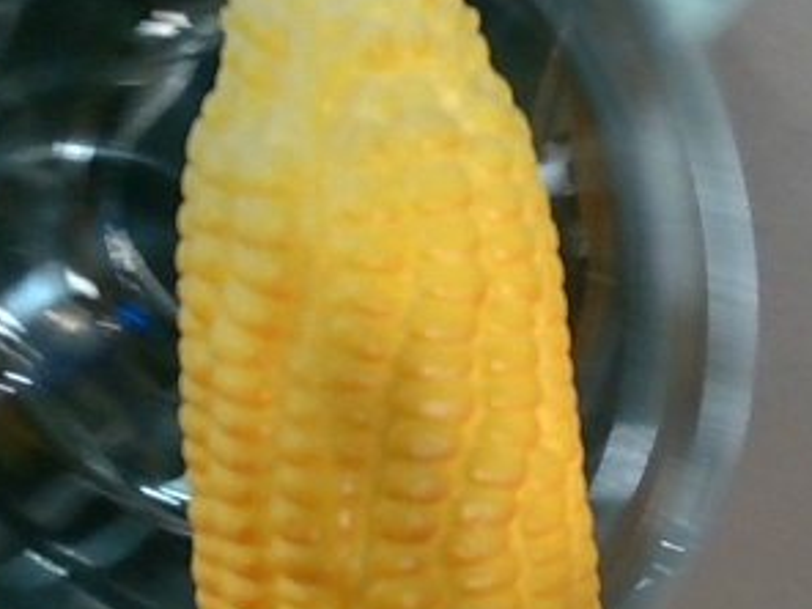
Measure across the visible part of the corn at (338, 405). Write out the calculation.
Real span ≈ 4.2 cm
Endpoints: (183, 419), (574, 386)
Span in the image = √((574 − 183)² + (419 − 386)²) = 392 px
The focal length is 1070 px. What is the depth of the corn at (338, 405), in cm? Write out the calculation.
Depth = focal length × real span ÷ span in the image = 1070 × 4.2 ÷ 392 = 11.5 cm
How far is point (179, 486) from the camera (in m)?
0.34
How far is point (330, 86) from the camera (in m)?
0.10
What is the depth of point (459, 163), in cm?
10.5
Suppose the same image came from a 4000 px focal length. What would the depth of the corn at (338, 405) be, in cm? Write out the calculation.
Depth = focal length × real span ÷ span in the image = 4000 × 4.2 ÷ 392 = 42.9 cm
